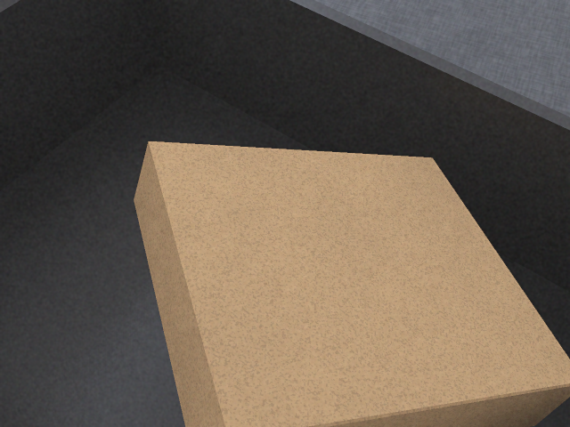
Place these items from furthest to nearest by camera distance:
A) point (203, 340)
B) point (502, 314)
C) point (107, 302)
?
point (107, 302), point (502, 314), point (203, 340)

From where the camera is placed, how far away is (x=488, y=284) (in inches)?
11.16

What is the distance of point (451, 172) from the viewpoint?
393 millimetres

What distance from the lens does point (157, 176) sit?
263mm

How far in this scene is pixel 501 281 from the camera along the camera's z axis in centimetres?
28.8

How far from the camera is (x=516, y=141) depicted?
0.347 meters

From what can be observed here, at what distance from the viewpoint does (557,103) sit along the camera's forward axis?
50.4cm

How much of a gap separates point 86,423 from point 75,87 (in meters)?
0.230

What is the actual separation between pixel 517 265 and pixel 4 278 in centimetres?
32.5

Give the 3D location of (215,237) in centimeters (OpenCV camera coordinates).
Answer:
(-2.7, 1.0, 24.7)

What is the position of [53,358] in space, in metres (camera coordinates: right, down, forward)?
(-0.133, 0.084, 0.367)

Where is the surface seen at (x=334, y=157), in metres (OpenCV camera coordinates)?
(0.024, -0.027, 0.314)

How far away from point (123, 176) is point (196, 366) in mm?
257

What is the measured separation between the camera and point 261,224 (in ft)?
0.858

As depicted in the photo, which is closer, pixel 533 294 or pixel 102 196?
pixel 533 294

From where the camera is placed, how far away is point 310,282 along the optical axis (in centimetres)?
24.7

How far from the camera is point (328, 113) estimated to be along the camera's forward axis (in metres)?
0.427

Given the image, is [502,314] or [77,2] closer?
[502,314]

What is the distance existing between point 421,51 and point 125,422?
26.2 centimetres

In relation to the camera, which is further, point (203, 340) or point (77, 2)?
point (77, 2)

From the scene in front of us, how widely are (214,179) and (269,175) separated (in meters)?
0.027

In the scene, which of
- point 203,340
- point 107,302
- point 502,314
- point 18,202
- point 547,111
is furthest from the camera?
point 18,202

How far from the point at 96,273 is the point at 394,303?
0.218 m
